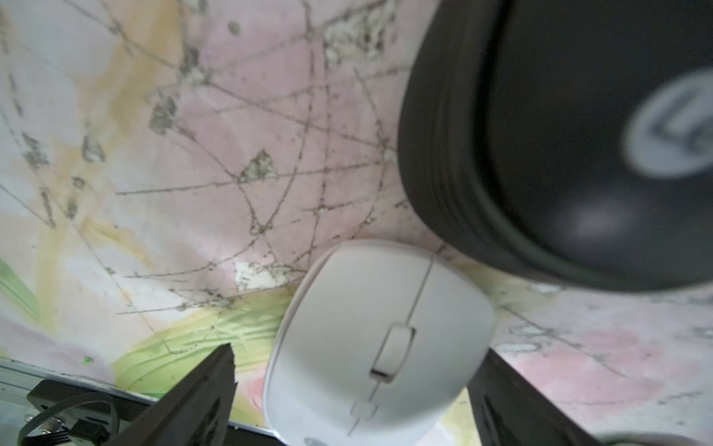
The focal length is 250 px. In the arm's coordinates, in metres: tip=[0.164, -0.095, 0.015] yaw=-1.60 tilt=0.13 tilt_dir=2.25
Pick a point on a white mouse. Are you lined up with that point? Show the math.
White mouse: pixel (384, 333)
Where the gripper would land: (351, 358)
Offset right in the picture: about 0.010 m
Offset up in the picture: about 0.036 m
Picture right, in the arm's axes = (cos(yaw), sin(yaw)) = (cos(-1.60), sin(-1.60)) = (-0.029, -1.000)
Picture up, in the arm's axes = (-sin(yaw), cos(yaw)) = (1.000, -0.029)
Move = offset right * picture right + offset up * picture up = 0.010 * (-0.029, -1.000) + 0.036 * (1.000, -0.029) = (0.036, -0.011) m
New position = tip + move = (0.164, -0.095) + (0.036, -0.011) = (0.200, -0.106) m
Distance to move = sqrt(0.036^2 + (-0.011)^2) = 0.038 m
Lined up (within 0.02 m)? 0.038 >= 0.02, so no
